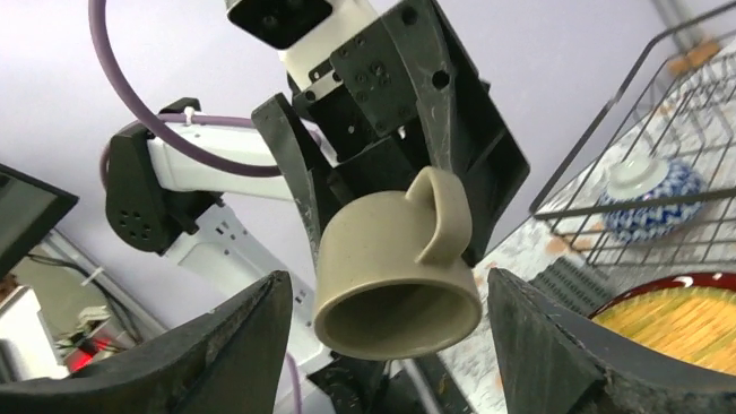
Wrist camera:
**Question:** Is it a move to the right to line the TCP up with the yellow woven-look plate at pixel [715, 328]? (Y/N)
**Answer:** Y

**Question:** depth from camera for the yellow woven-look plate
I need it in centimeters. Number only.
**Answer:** 33

